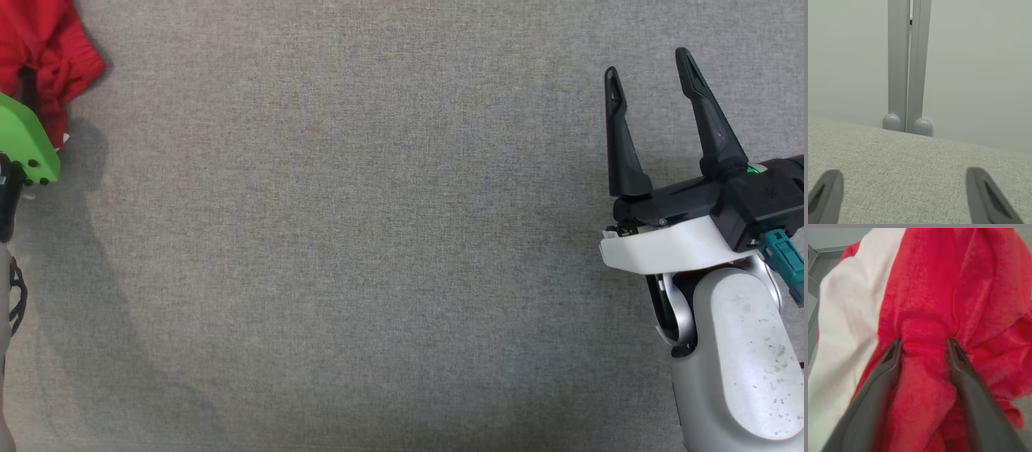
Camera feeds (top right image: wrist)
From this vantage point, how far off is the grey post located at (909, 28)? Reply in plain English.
It's 564 mm away.
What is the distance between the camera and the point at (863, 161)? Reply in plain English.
Around 249 mm.
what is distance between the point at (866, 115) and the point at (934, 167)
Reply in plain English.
Approximately 426 mm.
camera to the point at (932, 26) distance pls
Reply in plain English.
About 552 mm.
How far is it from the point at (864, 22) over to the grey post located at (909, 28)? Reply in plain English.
84 mm
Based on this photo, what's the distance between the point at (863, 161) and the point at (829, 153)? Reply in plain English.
About 31 mm.
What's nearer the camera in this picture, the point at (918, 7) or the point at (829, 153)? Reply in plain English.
The point at (829, 153) is in front.
